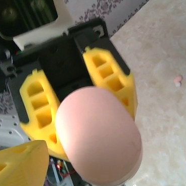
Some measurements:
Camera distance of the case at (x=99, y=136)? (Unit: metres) 0.101 metres.
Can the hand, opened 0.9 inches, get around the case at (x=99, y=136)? No.
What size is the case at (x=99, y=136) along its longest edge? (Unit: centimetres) 5.8 centimetres.
